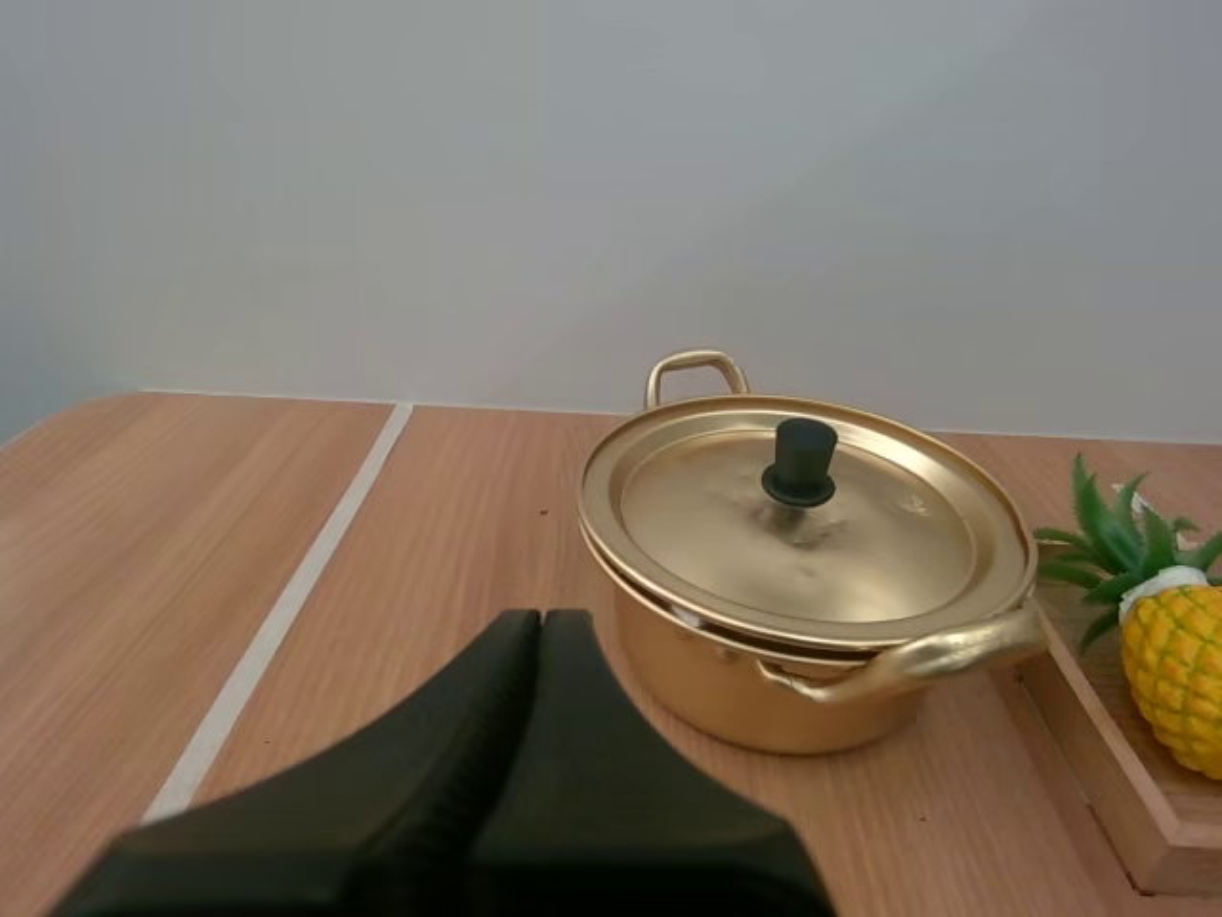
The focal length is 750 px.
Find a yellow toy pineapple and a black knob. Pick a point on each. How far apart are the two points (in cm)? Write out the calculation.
Yellow toy pineapple: pixel (1179, 660), depth ≈ 24.9 cm
Black knob: pixel (800, 461), depth ≈ 27.3 cm
Difference across the image ≈ 14.0 cm
Depth difference = 27.3 − 24.9 = 2.4 cm
Straight-line distance = √(difference across the image² + depth difference²) = √(14.0² + 2.4²) = 14.2 cm
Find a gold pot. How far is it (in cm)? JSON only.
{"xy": [802, 575], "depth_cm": 24.7}
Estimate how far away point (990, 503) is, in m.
0.292
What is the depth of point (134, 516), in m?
0.382
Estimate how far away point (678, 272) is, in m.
0.449
